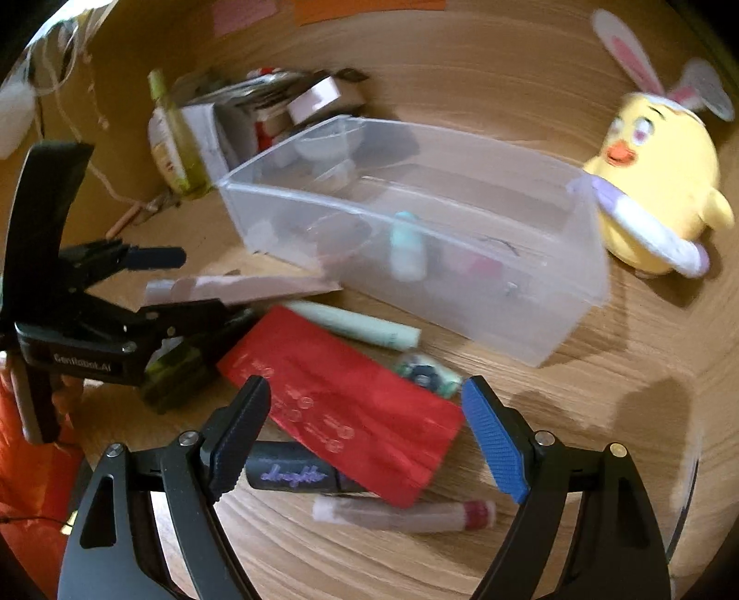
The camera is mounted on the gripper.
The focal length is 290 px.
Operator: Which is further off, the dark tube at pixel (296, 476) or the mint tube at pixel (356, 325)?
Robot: mint tube
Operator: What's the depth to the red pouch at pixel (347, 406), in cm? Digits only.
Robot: 12.4
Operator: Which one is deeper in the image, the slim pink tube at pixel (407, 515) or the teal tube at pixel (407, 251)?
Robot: teal tube
